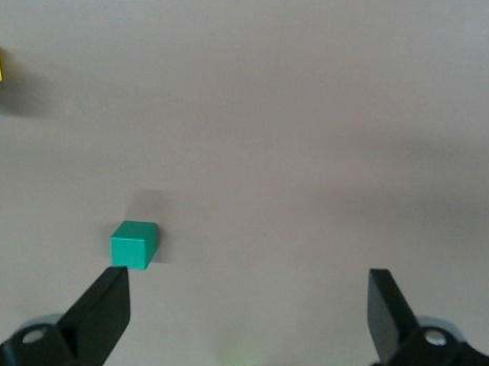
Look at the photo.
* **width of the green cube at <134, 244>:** 0.07 meters
